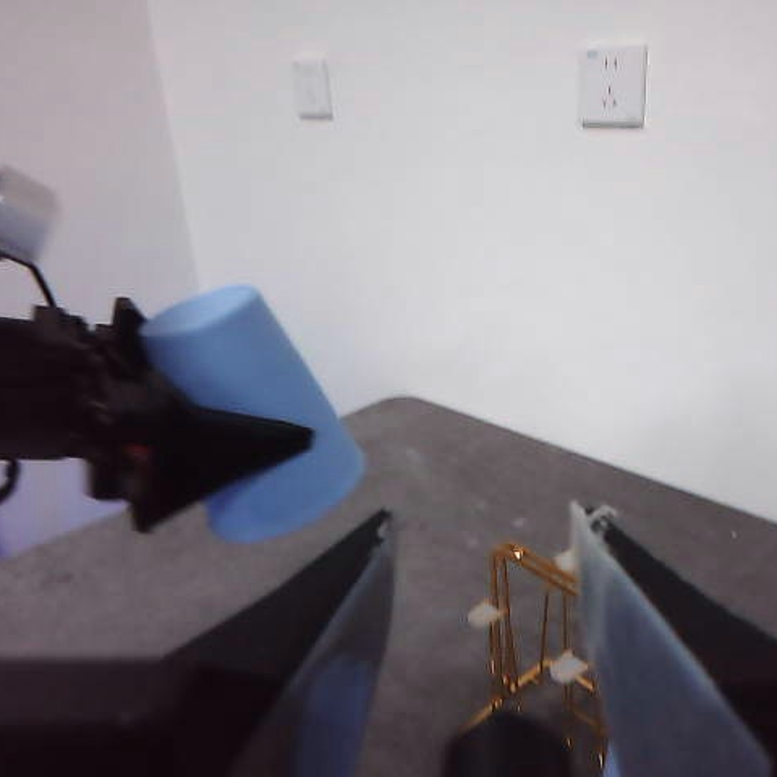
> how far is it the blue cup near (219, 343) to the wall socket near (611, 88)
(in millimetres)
626 mm
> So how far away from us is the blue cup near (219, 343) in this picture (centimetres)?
35.5 cm
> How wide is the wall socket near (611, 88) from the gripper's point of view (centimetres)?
7.8 cm
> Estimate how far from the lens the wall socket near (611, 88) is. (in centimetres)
82.7 cm
